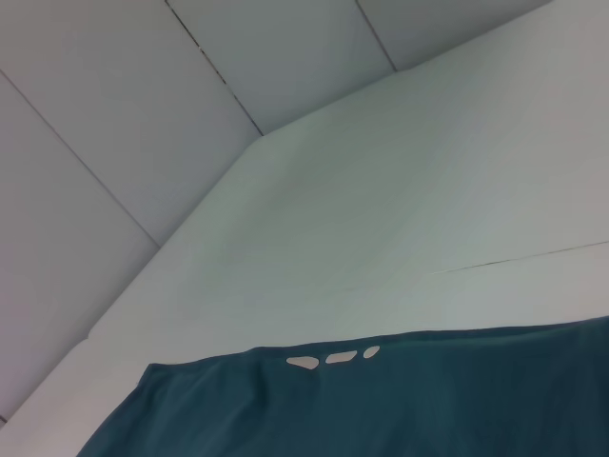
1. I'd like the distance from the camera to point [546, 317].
The depth of point [546, 317] is 380 millimetres.
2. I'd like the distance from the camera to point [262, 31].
The depth of point [262, 31] is 1143 millimetres.
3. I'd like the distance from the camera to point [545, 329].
The depth of point [545, 329] is 369 millimetres.
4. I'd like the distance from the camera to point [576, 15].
The depth of point [576, 15] is 761 millimetres.
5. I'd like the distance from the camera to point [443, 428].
The depth of point [443, 428] is 354 millimetres.
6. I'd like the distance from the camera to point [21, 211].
The depth of point [21, 211] is 961 millimetres.
